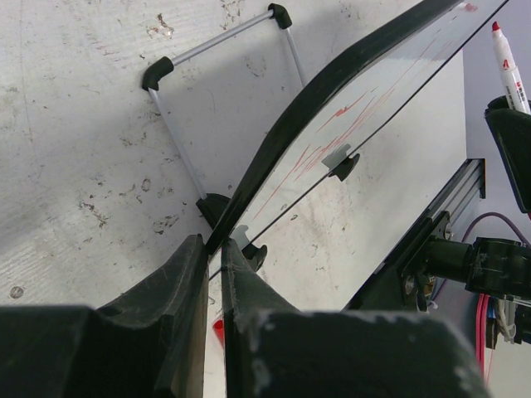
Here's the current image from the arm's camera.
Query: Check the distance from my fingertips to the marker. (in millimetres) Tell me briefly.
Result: Measured from the fingertips, the marker is 240 millimeters away.
